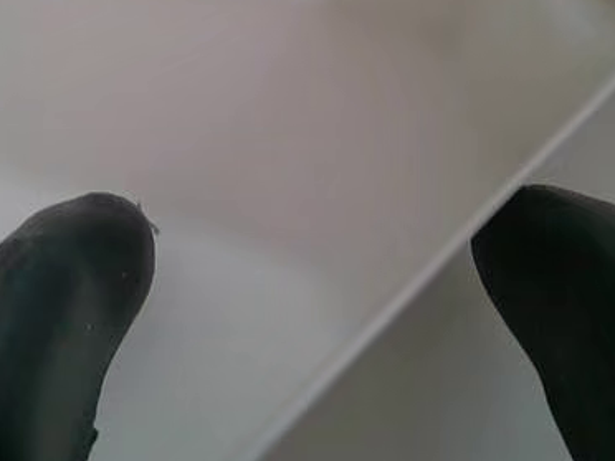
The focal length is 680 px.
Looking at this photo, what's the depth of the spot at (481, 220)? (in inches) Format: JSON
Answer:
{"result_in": 3.9}
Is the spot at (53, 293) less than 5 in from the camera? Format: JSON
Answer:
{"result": true}
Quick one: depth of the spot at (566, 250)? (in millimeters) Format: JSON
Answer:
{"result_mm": 80}
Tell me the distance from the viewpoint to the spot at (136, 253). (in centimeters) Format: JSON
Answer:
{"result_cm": 9.4}
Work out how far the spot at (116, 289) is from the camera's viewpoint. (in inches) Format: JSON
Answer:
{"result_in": 3.3}
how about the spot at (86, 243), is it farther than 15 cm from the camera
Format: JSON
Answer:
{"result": false}
